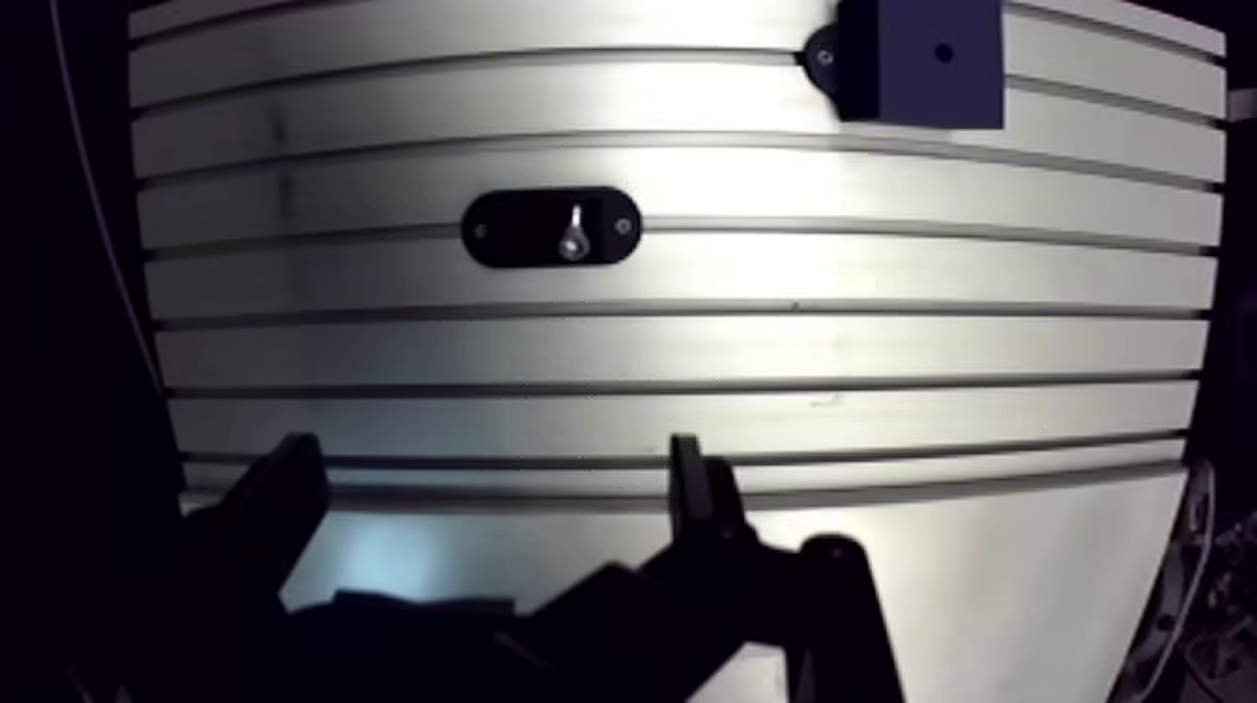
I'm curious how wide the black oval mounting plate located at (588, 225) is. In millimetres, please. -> ~44 mm
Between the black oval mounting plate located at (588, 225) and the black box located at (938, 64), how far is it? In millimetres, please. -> ~212 mm
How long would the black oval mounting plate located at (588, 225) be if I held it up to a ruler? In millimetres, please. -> ~103 mm
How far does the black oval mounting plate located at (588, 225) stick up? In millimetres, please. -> ~53 mm
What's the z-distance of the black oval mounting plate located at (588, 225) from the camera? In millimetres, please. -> ~398 mm
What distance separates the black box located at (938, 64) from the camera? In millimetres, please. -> ~316 mm
